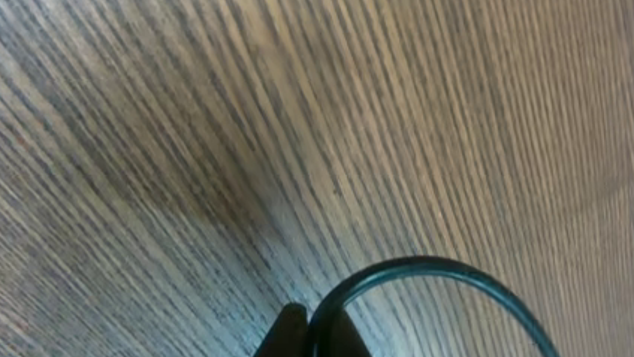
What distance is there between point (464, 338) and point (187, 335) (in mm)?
86

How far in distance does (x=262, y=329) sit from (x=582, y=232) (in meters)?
0.107

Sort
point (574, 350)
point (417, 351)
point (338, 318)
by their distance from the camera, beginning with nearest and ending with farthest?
1. point (338, 318)
2. point (417, 351)
3. point (574, 350)

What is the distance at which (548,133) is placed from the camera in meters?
0.135

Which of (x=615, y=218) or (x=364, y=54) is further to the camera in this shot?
(x=615, y=218)

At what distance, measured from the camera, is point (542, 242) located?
151 millimetres

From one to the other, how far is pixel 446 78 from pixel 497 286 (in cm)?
6.9

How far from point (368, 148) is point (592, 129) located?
74 millimetres

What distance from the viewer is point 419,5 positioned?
0.107 m

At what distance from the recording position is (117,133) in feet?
0.307

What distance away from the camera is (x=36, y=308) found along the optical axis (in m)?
0.100

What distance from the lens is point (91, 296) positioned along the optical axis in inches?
4.09

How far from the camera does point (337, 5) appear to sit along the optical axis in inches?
3.95

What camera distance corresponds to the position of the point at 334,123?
110mm

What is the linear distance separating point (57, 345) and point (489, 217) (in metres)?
0.113

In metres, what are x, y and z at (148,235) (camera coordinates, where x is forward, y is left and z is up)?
(0.104, 0.036, -0.012)

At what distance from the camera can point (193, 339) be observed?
117 mm

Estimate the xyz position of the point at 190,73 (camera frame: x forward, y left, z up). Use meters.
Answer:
(0.095, 0.025, 0.021)

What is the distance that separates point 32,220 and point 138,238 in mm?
20

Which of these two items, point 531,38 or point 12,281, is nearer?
point 12,281

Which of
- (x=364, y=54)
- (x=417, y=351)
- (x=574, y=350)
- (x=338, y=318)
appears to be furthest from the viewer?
(x=574, y=350)

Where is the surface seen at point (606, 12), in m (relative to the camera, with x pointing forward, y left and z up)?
(0.127, -0.078, 0.045)
